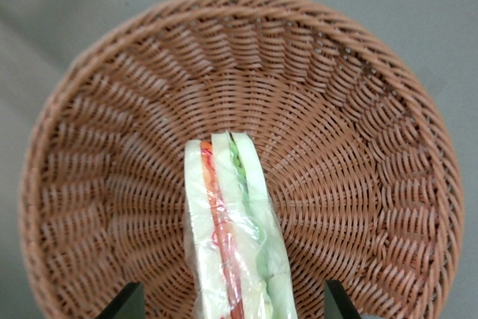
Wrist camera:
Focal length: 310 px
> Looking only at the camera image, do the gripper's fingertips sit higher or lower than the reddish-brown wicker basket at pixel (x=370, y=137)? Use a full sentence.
The gripper's fingertips are lower in the camera image.
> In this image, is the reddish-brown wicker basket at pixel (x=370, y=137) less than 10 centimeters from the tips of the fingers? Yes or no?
no
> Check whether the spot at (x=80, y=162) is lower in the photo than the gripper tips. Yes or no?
No.
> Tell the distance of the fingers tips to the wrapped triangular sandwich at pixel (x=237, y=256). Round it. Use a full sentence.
The wrapped triangular sandwich at pixel (x=237, y=256) is located 1 centimeter from the end effector's fingertips.
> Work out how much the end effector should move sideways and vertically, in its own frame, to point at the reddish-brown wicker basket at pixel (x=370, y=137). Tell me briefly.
Move 9.9 centimeters to the right and 6.7 centimeters up.
